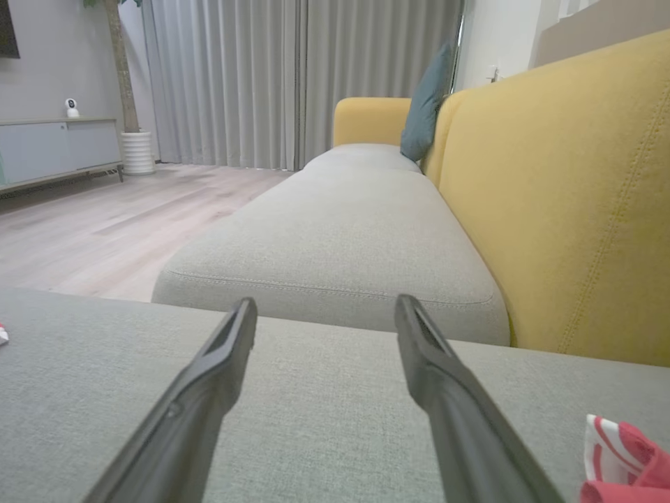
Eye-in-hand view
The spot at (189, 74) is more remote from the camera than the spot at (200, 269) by 302.0 centimetres.
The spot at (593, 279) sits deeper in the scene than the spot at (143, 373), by 14.9 centimetres.
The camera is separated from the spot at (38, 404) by 20.8 centimetres.
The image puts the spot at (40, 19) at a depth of 233.9 centimetres.
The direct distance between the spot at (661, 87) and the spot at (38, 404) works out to 58.9 centimetres.
